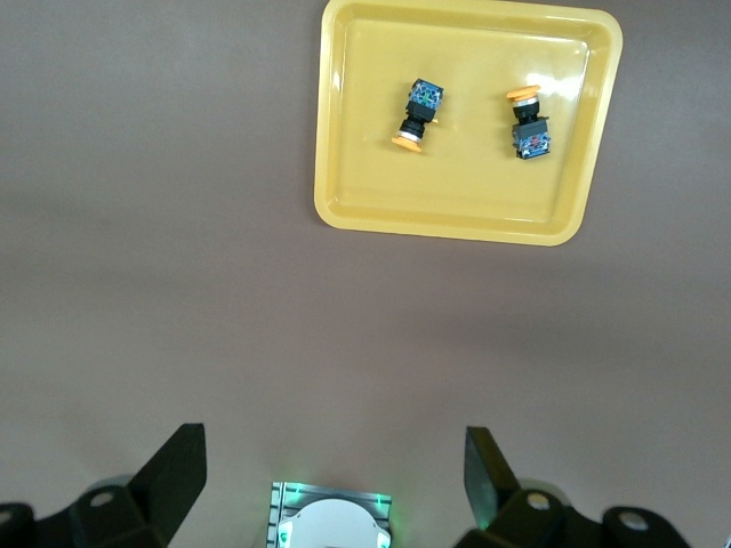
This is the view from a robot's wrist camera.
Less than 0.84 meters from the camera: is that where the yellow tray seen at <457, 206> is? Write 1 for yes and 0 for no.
1

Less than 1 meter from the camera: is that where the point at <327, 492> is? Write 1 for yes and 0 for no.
1

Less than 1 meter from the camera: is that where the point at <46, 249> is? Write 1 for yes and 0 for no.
1

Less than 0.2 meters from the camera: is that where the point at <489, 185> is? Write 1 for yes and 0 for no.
0

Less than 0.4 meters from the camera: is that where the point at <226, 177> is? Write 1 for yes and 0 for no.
0

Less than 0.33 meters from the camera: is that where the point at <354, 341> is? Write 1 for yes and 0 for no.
0

